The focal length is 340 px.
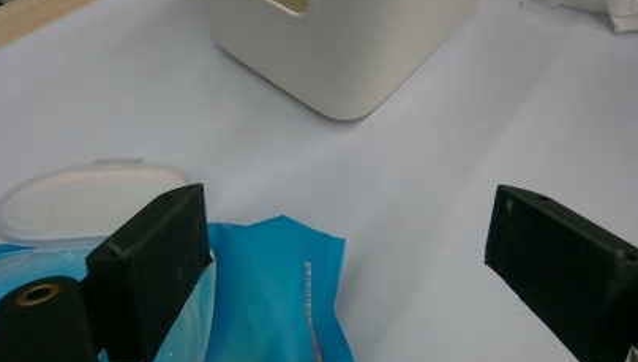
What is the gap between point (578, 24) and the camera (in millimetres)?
359

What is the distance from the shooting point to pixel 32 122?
0.845ft

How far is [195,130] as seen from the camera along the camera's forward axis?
0.262m

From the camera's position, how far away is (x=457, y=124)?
281 millimetres

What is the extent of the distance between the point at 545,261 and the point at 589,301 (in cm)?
1.2

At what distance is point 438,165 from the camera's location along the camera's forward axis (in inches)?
10.21

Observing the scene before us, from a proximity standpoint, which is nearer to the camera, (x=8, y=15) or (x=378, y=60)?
(x=378, y=60)

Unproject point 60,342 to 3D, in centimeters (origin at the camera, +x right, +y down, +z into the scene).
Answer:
(-3.8, 2.4, 5.0)

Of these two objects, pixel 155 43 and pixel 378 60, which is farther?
pixel 155 43

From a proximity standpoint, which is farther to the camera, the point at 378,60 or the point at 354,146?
the point at 354,146

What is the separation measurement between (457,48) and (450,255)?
0.211 metres

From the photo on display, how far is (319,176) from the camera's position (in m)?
0.248

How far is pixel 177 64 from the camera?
296 millimetres

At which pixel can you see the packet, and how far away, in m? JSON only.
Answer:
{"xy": [275, 297], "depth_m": 0.151}

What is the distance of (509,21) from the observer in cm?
35.5

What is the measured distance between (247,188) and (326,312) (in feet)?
0.342

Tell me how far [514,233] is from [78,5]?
1.381 ft

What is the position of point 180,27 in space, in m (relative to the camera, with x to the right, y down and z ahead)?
(-0.131, -0.146, 0.320)
